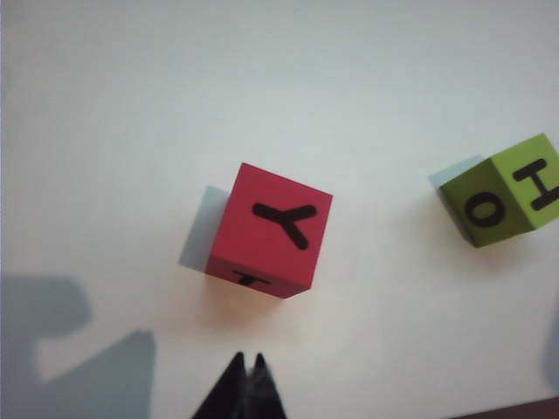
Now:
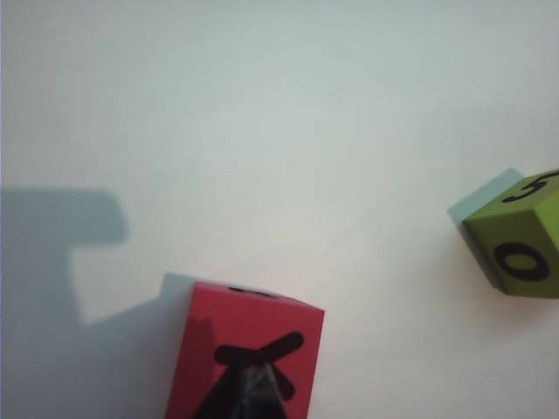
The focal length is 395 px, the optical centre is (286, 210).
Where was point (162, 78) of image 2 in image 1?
[219, 55]
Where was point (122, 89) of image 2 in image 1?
[189, 58]
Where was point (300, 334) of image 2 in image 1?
[312, 207]
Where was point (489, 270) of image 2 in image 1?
[461, 227]
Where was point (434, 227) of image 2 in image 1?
[417, 189]
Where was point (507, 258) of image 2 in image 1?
[474, 210]
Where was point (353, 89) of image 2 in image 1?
[358, 83]
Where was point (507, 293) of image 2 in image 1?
[475, 245]
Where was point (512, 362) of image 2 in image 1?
[480, 303]
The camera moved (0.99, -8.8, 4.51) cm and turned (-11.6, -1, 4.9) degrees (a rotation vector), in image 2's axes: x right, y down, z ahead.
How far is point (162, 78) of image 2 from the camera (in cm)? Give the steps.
Match in image 1: (219, 55)
Lens distortion: small
With the camera's turn undone = (219, 55) rotated by (11.6, 1, -4.9) degrees = (201, -39)
Shift in y = -39 - 78 = -117 px
Pixels from centre = -39 - 210 = -249 px
Depth = (focal length · move down - pixels from centre · move ahead) / shift = (395 · (-8.8) - (-249) · 4.51) / (-117) = (-3476 - (-1122.99)) / (-117) = -2353.01 / (-117) = 20.1 cm
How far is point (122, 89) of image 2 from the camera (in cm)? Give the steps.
Match in image 1: (189, 58)
Lens distortion: small
With the camera's turn undone = (189, 58) rotated by (11.6, 1, -4.9) degrees = (169, -32)
Shift in y = -32 - 89 = -121 px
Pixels from centre = -32 - 210 = -242 px
Depth = (focal length · move down - pixels from centre · move ahead) / shift = (395 · (-8.8) - (-242) · 4.51) / (-121) = (-3476 - (-1091.42)) / (-121) = -2384.58 / (-121) = 19.7 cm
